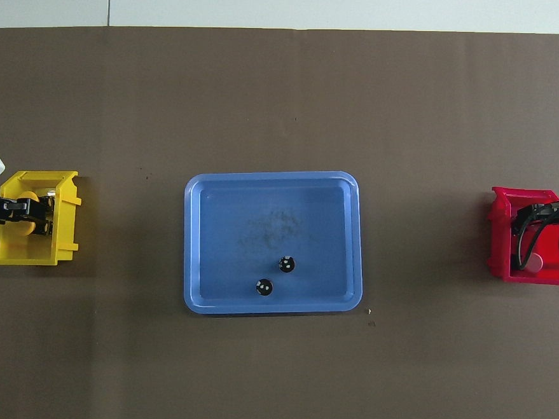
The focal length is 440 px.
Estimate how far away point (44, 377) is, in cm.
81.3
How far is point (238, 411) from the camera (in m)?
0.815
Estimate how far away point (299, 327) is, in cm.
83.7
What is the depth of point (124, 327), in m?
0.834
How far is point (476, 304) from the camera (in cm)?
83.9
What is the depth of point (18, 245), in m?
0.823
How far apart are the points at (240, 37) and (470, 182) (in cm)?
54.8
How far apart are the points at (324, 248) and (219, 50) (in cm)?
45.4
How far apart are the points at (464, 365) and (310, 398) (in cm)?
29.8
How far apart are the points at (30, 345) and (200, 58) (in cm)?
64.7
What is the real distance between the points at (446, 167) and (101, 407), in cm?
80.7
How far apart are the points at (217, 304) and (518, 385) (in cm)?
58.6
